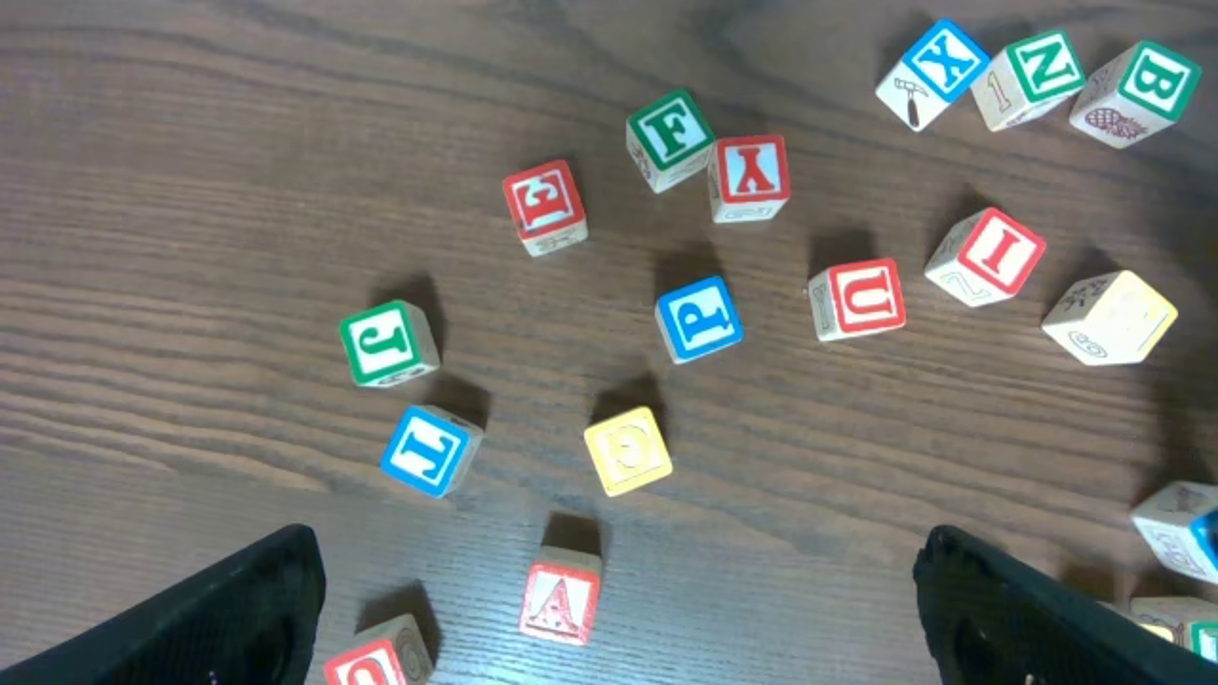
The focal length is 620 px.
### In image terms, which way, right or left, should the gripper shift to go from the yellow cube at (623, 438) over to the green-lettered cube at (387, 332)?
left

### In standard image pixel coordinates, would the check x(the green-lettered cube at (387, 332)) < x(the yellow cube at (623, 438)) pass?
yes

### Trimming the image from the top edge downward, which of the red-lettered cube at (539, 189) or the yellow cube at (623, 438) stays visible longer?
the yellow cube

